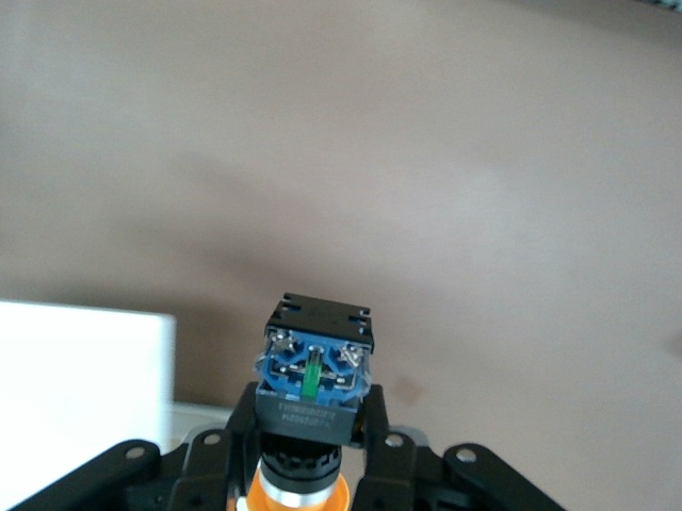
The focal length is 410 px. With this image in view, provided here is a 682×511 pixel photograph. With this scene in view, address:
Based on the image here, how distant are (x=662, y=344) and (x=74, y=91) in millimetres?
707

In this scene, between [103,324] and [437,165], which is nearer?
[103,324]

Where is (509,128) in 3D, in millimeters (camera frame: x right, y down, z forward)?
(172, -133, 424)

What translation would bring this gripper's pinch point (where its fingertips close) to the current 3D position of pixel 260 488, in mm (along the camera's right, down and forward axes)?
(-20, 27, -11)

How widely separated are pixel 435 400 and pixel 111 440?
30.8 centimetres

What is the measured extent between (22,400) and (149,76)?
1.188 ft

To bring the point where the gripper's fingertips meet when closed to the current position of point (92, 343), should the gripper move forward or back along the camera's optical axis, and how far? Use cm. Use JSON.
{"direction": "forward", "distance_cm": 10.7}

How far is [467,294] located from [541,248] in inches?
3.51

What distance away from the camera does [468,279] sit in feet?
1.427

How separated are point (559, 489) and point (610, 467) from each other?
2.18 inches

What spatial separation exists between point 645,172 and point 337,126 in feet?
1.038

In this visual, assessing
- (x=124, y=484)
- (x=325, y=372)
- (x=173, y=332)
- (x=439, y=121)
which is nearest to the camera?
(x=124, y=484)

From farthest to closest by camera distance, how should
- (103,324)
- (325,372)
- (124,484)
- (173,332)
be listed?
(173,332), (103,324), (325,372), (124,484)

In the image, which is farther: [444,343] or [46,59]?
[46,59]

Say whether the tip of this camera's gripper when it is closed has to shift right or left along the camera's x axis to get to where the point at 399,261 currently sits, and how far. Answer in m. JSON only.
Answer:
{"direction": "right", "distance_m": 0.070}

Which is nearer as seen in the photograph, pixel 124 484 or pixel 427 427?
pixel 124 484

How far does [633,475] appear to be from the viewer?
423 millimetres

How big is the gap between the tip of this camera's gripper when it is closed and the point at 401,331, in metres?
0.292

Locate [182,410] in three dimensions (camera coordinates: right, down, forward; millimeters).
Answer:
(-187, 179, 477)

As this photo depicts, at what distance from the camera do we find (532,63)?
0.419 m

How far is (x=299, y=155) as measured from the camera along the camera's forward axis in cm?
45.3

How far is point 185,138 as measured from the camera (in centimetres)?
46.9

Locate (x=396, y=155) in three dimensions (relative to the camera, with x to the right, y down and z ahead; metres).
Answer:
(0.057, -0.108, 0.440)

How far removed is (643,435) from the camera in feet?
1.378

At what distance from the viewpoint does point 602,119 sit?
411mm

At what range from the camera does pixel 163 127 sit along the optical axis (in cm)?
47.2

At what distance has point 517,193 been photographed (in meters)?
0.425
